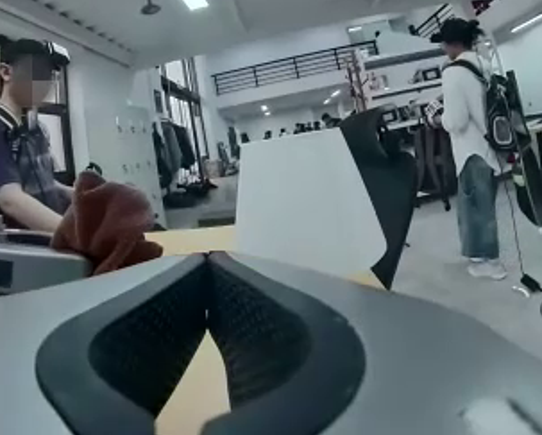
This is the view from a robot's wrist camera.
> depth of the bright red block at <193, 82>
bright red block not found
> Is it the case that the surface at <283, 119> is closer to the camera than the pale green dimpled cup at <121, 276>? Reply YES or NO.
no pale green dimpled cup in view
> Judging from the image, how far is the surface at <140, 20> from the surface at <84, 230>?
142.8 inches
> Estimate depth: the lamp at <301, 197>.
12.3 inches
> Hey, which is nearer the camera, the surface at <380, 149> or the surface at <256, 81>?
the surface at <380, 149>
